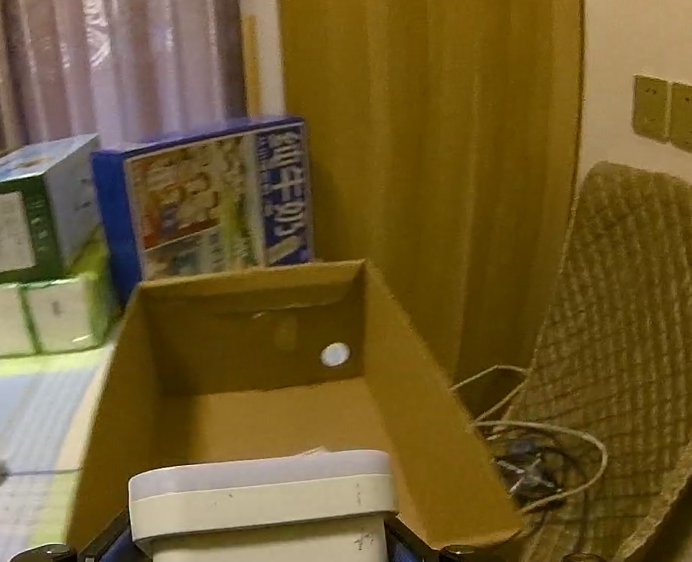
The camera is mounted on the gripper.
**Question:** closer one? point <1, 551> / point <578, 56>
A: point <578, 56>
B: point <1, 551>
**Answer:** B

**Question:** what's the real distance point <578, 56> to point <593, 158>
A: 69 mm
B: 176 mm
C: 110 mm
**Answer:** B

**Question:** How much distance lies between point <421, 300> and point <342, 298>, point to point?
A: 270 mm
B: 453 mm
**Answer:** B

